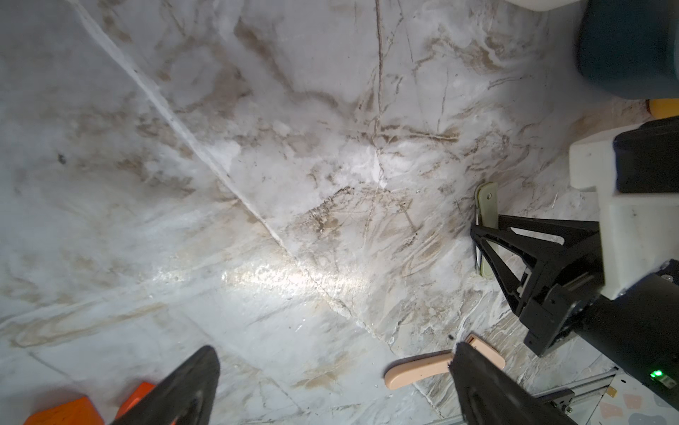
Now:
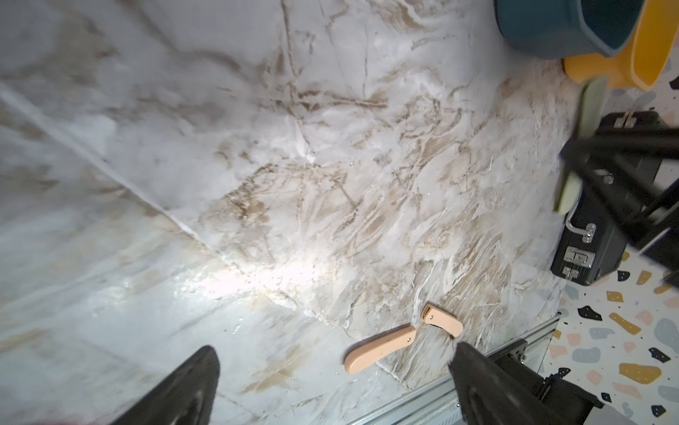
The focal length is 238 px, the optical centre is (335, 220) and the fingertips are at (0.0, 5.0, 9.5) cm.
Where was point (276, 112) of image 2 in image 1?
[360, 143]
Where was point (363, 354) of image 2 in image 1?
[403, 372]
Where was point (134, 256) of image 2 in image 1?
[234, 254]
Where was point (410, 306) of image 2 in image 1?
[454, 333]
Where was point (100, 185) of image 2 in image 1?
[222, 194]
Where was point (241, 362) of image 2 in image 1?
[297, 358]
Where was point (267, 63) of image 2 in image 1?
[360, 102]
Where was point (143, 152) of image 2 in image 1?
[255, 171]
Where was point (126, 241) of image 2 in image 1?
[231, 240]
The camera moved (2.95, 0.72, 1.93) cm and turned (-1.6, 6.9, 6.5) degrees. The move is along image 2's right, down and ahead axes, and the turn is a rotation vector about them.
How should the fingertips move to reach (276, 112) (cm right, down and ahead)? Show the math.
In image 1: (360, 143)
Lens distortion: small
Corrected for the turn = (360, 143) rotated by (1.6, -6.9, -6.5) degrees = (322, 135)
Shift in x = 322 − 276 = 46 px
Pixels from centre = 322 − 335 = -13 px
Depth = (focal length × move right − pixels from centre × move ahead) ÷ shift = (238 × 2.95 − (-13) × 1.93) ÷ 46 = (702.1 − (-25.09)) ÷ 46 = 727.19 ÷ 46 = 15.8 cm
Right of the camera ≈ -3.9 cm
Down from the camera ≈ -6.7 cm
Offset = (right, down, depth) − fingertips = (-3.9, -6.7, 15.8) − (0.0, 5.0, 9.5) = (-3.9, -11.7, 6.3) cm
If I closed now, would that point be between the fingertips? no
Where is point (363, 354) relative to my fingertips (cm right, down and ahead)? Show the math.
In image 1: (403, 372)
Lens distortion: small
Corrected for the turn = (403, 372) rotated by (1.6, -6.9, -6.5) degrees = (388, 352)
Shift in x = 388 − 363 = 25 px
Pixels from centre = 388 − 335 = 53 px
Depth = (focal length × move right − pixels from centre × move ahead) ÷ shift = (238 × 2.95 − 53 × 1.93) ÷ 25 = (702.1 − 102.29) ÷ 25 = 599.81 ÷ 25 = 24.0 cm
Right of the camera ≈ 2.9 cm
Down from the camera ≈ 12.6 cm
Offset = (right, down, depth) − fingertips = (2.9, 12.6, 24.0) − (0.0, 5.0, 9.5) = (2.9, 7.6, 14.5) cm
If I closed now, would that point be between the fingertips? no
